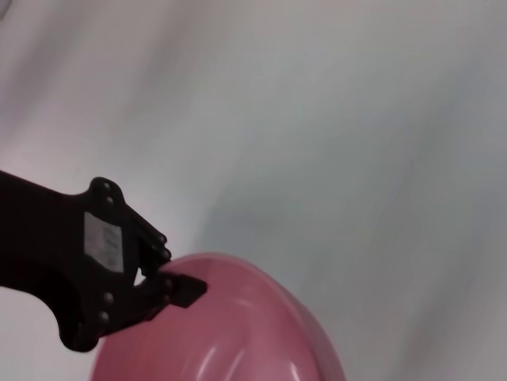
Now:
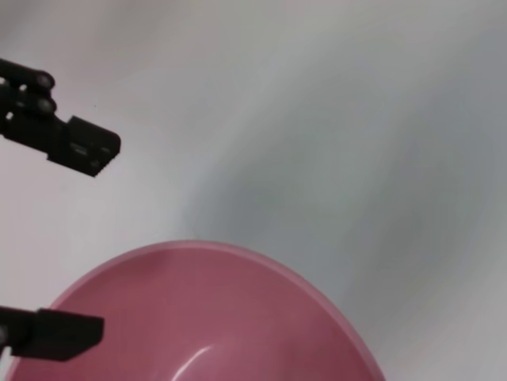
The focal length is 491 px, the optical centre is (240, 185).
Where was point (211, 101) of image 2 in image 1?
[215, 140]
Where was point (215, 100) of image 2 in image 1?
[218, 138]
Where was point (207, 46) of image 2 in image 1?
[208, 91]
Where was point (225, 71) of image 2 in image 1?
[225, 112]
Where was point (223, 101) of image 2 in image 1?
[226, 139]
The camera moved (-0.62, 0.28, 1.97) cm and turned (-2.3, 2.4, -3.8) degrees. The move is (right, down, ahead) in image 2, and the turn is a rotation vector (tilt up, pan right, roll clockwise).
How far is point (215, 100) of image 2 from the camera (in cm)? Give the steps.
Match in image 1: (218, 138)
Lens distortion: small
With the camera's turn undone = (218, 138) rotated by (2.3, -2.4, 3.8) degrees = (201, 116)
Parallax in y = 116 − 100 = 16 px
Pixels from centre = 116 − 185 = -69 px
Depth = (focal length × move down − pixels from centre × move ahead) ÷ parallax = (491 × 0.28 − (-69) × 1.97) ÷ 16 = (137.48 − (-135.93)) ÷ 16 = 273.41 ÷ 16 = 17.1 cm
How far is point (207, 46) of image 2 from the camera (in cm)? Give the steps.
Match in image 1: (208, 91)
Lens distortion: small
With the camera's turn undone = (208, 91) rotated by (2.3, -2.4, 3.8) degrees = (194, 67)
Parallax in y = 67 − 46 = 21 px
Pixels from centre = 67 − 185 = -118 px
Depth = (focal length × move down − pixels from centre × move ahead) ÷ parallax = (491 × 0.28 − (-118) × 1.97) ÷ 21 = (137.48 − (-232.46)) ÷ 21 = 369.94 ÷ 21 = 17.6 cm
